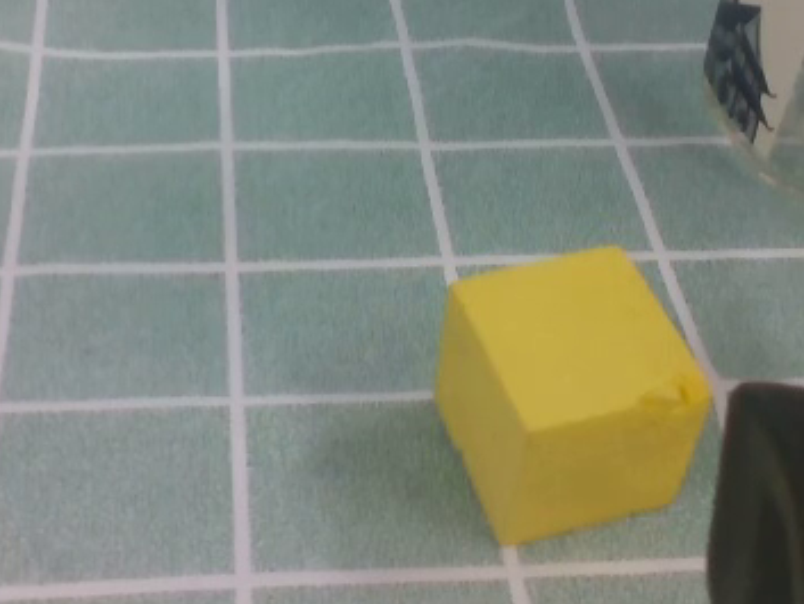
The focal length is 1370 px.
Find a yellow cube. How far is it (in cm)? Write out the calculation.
Location: (568, 393)
Edge pixels: (537, 262), (607, 520)
Apparent size = sqrt((607 - 537)^2 + (520 - 262)^2) = 267 px
Actual size ≈ 4.8 cm
Depth = focal length * actual size / apparent size = 1370 * 4.8 / 267 = 24.6 cm
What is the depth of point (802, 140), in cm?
32.8
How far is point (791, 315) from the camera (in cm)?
29.2
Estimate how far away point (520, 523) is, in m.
0.241
